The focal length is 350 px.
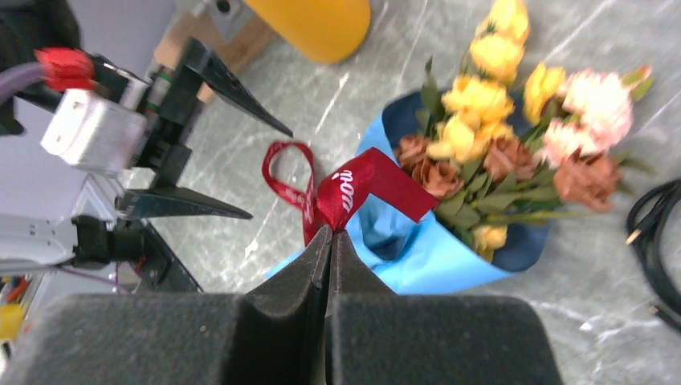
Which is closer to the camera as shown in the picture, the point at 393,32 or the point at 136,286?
the point at 393,32

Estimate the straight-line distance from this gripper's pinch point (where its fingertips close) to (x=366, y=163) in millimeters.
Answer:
35

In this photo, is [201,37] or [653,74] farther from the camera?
[201,37]

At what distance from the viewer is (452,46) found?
43.9cm

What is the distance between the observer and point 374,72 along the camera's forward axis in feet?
1.60

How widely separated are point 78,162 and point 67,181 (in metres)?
0.82

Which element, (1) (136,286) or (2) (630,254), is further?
(1) (136,286)

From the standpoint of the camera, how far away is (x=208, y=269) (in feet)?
1.97

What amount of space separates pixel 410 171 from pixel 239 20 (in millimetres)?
461

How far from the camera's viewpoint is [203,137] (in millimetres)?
650

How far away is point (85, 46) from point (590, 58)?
86.3 cm

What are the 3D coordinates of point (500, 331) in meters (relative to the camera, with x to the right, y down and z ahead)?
(0.014, 0.013, 0.031)

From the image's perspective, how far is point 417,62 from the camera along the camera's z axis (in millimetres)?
458

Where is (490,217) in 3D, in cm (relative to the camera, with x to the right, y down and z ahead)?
(14.1, 2.6, 34.1)

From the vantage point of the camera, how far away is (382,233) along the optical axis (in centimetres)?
40.6

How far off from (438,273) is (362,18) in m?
0.35

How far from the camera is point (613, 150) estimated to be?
343 millimetres

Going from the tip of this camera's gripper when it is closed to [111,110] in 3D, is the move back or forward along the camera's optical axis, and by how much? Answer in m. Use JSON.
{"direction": "forward", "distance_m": 0.039}

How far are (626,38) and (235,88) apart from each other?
1.273ft

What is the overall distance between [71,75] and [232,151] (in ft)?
1.38

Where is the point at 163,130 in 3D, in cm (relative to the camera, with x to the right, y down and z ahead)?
(-15.3, -5.0, 28.8)

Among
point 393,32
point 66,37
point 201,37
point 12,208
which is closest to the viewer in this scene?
point 66,37

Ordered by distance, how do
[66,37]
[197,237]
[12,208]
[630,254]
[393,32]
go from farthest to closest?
[12,208]
[197,237]
[393,32]
[630,254]
[66,37]

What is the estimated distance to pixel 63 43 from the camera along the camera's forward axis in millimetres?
231

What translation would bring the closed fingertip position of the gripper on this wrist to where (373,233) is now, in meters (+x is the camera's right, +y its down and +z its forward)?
(0.038, 0.031, 0.265)

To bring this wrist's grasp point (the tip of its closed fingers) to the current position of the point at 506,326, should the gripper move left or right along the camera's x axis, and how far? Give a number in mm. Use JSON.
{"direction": "right", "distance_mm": 20}

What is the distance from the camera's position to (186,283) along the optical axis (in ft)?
2.03
